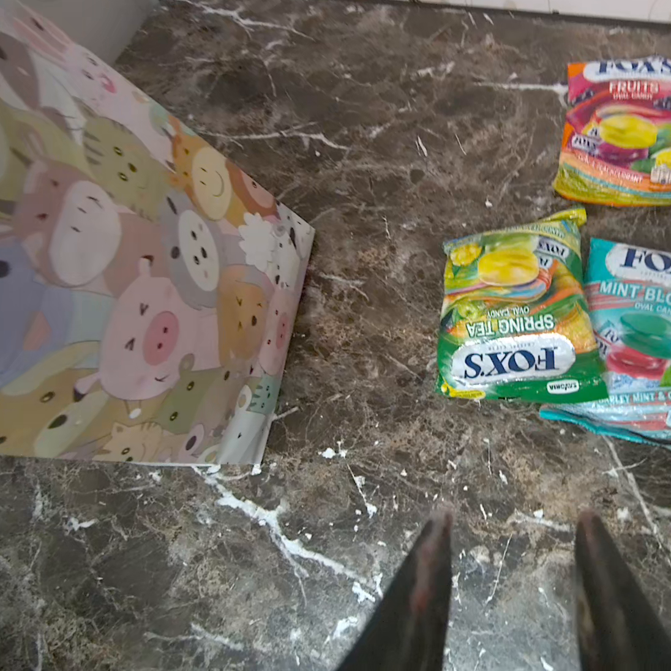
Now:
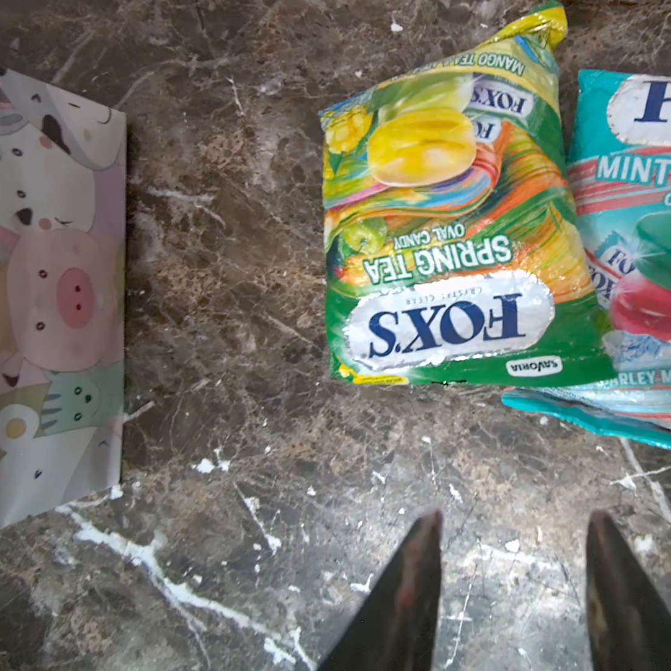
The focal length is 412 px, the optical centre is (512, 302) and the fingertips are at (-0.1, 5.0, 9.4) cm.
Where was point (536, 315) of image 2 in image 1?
[565, 359]
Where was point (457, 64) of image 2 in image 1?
[530, 229]
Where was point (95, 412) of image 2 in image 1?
[267, 406]
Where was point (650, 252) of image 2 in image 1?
[627, 331]
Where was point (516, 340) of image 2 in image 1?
[553, 371]
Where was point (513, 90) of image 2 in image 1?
[559, 245]
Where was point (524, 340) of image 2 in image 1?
[558, 371]
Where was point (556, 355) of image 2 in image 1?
[576, 379]
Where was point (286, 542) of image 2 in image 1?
[380, 508]
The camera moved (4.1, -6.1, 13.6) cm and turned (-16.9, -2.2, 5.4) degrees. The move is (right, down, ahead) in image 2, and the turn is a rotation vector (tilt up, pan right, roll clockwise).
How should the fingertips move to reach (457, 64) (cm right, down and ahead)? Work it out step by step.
Match in image 1: (530, 229)
Lens distortion: small
Corrected for the turn = (530, 229) rotated by (16.9, 2.2, -5.4) degrees = (535, 90)
Parallax in x = 535 - 457 = 78 px
Pixels from centre = 535 - 512 = 23 px
Depth = (focal length * move right - pixels from centre * move ahead) / parallax = (412 * 4.1 - 23 * 13.6) / 78 = (1689.2 - 312.8) / 78 = 1376.4 / 78 = 17.6 cm
Right of the camera: about -2.4 cm
Down from the camera: about -9.5 cm
Offset = (right, down, depth) - fingertips = (-2.4, -9.5, 17.6) - (-0.1, 5.0, 9.4) = (-2.3, -14.5, 8.2) cm
Between the fingers? no
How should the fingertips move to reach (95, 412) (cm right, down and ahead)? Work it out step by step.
Match in image 1: (267, 406)
Lens distortion: small
Corrected for the turn = (267, 406) rotated by (16.9, 2.2, -5.4) degrees = (301, 302)
Parallax in x = 301 - 95 = 206 px
Pixels from centre = 301 - 512 = -211 px
Depth = (focal length * move right - pixels from centre * move ahead) / parallax = (412 * 4.1 - (-211) * 13.6) / 206 = (1689.2 - (-2869.6)) / 206 = 4558.8 / 206 = 22.1 cm
Right of the camera: about -22.5 cm
Down from the camera: about 5.6 cm
Offset = (right, down, depth) - fingertips = (-22.5, 5.6, 22.1) - (-0.1, 5.0, 9.4) = (-22.4, 0.6, 12.7) cm
Between the fingers? no
